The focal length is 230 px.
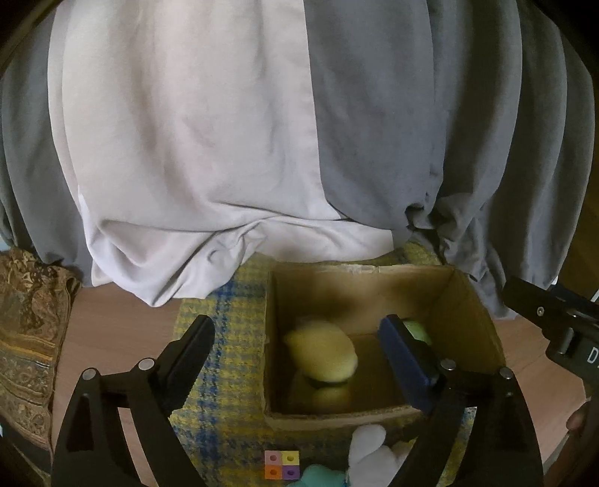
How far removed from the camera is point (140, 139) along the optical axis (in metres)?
0.204

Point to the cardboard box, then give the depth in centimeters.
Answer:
[377, 416], 13.5 centimeters

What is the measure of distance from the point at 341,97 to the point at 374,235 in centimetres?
28.5

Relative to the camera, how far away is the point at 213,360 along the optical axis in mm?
298

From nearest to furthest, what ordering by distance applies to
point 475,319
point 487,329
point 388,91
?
point 487,329 → point 475,319 → point 388,91

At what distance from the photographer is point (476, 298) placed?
20.3cm

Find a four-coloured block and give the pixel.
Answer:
[281,465]

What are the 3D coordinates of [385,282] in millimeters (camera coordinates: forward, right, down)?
(249, 100, 32)

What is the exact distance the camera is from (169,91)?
211 mm

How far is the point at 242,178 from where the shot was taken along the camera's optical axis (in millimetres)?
317

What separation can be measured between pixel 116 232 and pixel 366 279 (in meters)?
0.342

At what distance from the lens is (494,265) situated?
37.6 cm

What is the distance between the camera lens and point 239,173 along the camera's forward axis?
0.310m

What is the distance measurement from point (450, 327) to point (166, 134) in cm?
46.0

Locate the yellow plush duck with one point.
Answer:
(321, 356)

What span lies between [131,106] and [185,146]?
109 millimetres

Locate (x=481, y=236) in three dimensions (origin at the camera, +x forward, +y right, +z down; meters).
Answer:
(0.392, 0.409, -0.039)

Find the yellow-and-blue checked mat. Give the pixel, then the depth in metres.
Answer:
(224,375), 0.283 metres

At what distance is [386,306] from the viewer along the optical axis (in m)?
0.279

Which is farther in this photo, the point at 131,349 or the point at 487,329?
the point at 131,349

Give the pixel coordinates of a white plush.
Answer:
(366, 450)

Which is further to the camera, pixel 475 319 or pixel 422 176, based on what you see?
pixel 422 176
